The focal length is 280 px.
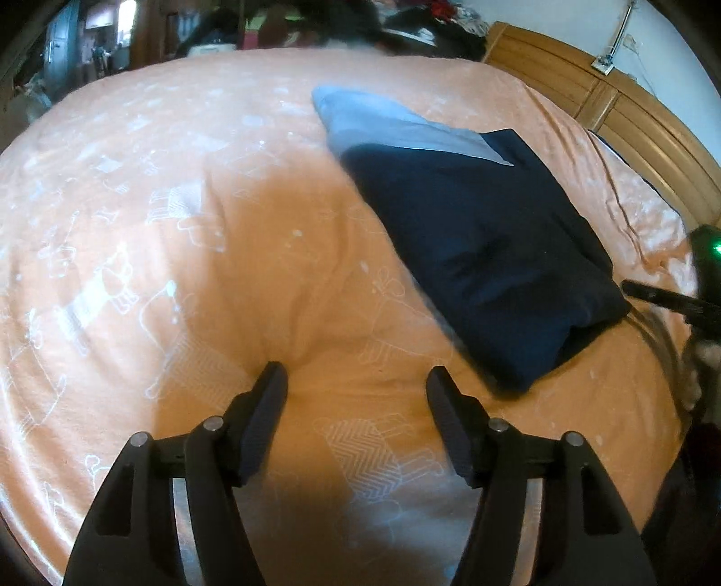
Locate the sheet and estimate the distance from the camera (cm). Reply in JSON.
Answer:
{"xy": [180, 226], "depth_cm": 12.3}

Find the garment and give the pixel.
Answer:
(487, 253)

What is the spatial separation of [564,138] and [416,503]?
3.191 feet

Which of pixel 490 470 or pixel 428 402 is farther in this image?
pixel 428 402

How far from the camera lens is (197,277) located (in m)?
0.113

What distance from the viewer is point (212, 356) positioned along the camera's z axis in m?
0.101

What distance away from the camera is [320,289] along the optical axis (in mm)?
137

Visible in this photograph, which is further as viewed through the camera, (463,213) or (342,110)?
(342,110)

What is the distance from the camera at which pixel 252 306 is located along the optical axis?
0.120 meters

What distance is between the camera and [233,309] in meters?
0.115

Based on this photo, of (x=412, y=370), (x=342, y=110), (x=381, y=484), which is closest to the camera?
(x=381, y=484)

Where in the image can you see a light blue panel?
(397, 124)

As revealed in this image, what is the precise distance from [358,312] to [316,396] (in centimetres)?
4.7

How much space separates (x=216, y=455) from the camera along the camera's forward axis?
0.062 metres

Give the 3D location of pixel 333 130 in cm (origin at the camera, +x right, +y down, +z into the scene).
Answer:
(-2.4, -17.8, 25.4)

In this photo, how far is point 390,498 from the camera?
87 millimetres

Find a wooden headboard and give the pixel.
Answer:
(609,104)

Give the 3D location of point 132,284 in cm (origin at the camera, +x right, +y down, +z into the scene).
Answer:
(-10.4, -0.7, 9.8)

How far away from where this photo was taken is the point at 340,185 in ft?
0.639

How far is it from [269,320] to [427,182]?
149 mm

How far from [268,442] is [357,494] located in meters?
0.038
